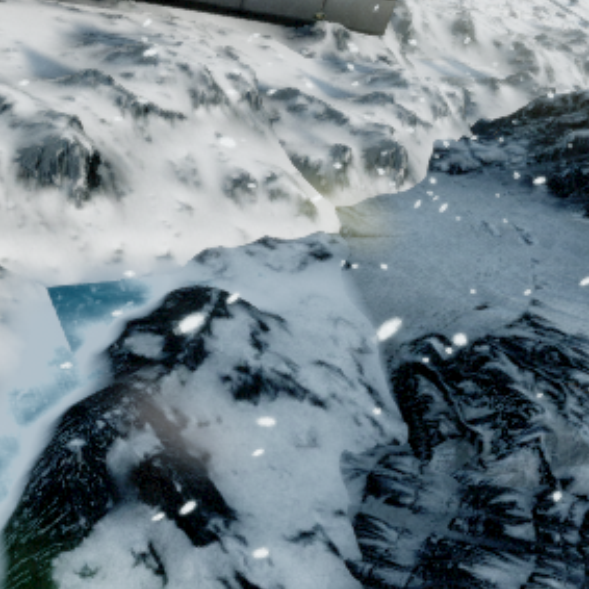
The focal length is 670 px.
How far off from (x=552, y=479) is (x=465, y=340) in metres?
1.95

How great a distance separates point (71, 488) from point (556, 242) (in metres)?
7.08

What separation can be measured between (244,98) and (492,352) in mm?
5013

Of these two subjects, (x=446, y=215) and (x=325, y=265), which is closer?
(x=325, y=265)

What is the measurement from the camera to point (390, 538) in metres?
4.53

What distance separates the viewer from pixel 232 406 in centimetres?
524

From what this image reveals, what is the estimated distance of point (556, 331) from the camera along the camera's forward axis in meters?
6.72

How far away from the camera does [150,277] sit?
6831 mm

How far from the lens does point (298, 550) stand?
4.28m

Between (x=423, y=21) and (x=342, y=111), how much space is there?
7.91m

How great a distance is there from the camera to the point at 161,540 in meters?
3.89

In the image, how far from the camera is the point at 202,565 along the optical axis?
3926mm

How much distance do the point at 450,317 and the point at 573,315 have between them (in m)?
1.33

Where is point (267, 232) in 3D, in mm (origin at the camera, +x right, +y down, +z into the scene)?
(-335, -735, 7892)

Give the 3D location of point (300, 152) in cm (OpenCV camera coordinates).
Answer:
(7, -196, 926)

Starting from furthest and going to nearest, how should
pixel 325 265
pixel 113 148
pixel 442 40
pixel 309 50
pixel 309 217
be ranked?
pixel 442 40 > pixel 309 50 > pixel 309 217 > pixel 325 265 > pixel 113 148

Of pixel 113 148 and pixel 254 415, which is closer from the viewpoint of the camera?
pixel 254 415

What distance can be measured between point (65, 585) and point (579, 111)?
11877 mm

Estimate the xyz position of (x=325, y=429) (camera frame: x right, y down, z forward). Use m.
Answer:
(0.25, 1.12, 5.50)

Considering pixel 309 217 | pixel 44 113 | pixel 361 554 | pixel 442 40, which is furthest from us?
pixel 442 40

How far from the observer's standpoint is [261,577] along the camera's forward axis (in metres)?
4.00

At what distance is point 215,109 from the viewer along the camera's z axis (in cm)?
862

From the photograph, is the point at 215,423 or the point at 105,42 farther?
the point at 105,42
